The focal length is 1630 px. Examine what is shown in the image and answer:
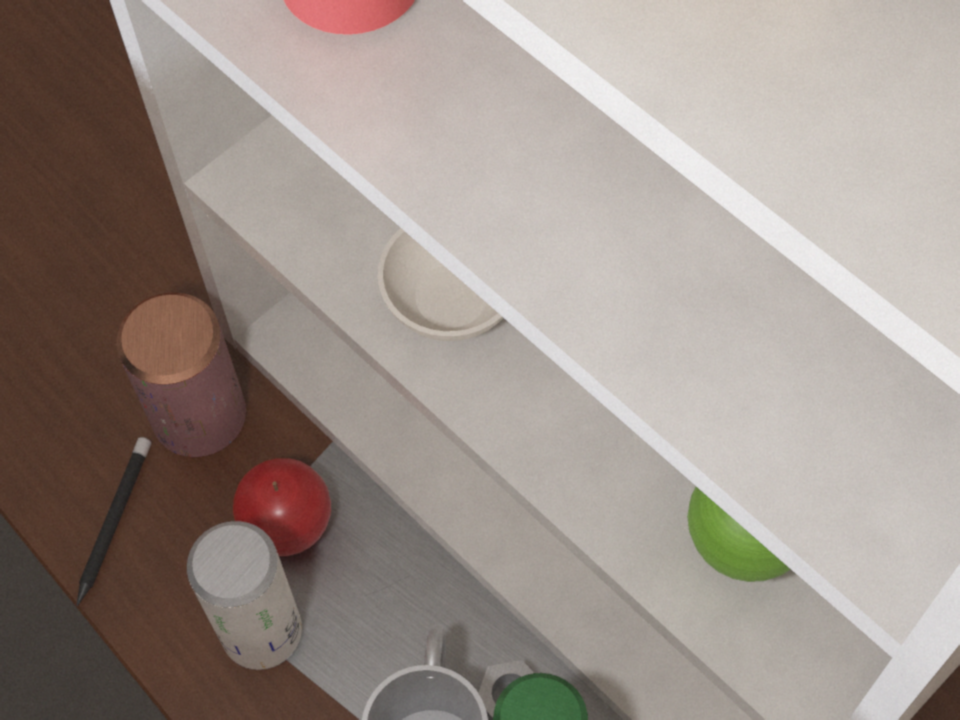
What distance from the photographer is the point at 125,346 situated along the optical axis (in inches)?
40.45

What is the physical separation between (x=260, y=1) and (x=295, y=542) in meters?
0.398

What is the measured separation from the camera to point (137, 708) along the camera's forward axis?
5.589 ft

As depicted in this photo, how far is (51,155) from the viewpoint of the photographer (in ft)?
4.075

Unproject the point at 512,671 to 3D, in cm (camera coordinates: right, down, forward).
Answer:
(2.1, 19.8, 103.1)

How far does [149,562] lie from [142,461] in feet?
0.237

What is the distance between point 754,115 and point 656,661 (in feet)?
1.957

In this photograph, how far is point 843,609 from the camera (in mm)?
650

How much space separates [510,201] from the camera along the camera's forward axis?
2.386 ft

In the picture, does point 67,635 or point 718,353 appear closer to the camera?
point 718,353

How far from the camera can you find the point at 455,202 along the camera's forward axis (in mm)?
727

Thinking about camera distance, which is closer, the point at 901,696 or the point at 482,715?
the point at 901,696

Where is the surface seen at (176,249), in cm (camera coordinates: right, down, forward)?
(-22.4, -8.2, 120.2)

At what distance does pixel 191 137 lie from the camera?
3.104ft

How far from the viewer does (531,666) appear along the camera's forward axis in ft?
3.456

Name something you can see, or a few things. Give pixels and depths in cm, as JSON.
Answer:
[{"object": "can", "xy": [182, 373], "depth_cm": 101.9}]

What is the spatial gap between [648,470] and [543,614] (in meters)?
0.206

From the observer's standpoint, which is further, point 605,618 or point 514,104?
point 605,618
